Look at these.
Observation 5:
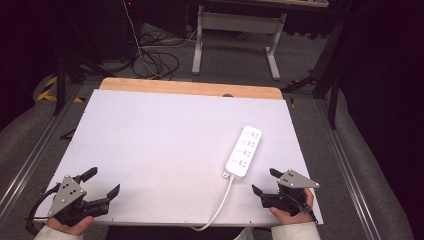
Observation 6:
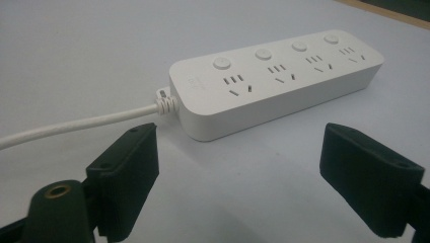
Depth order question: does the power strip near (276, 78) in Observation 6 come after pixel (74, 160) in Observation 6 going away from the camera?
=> Yes
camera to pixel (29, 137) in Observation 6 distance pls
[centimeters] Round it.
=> 13 centimetres
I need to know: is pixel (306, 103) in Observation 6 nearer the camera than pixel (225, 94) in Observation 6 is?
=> No
